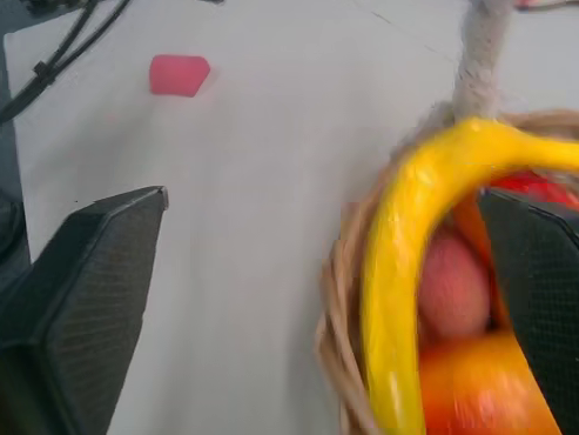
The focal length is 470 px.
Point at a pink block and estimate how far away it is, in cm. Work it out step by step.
Location: (174, 74)
Endpoints: (149, 73), (204, 77)
Apparent span = √((204 − 149)² + (77 − 73)²) = 55 px
Actual span ≈ 5.4 cm
Distance = focal length × actual span / apparent span = 470 × 5.4 / 55 = 46.1 cm
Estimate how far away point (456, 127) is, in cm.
22.3
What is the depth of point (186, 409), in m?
0.238
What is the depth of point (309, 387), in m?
0.239
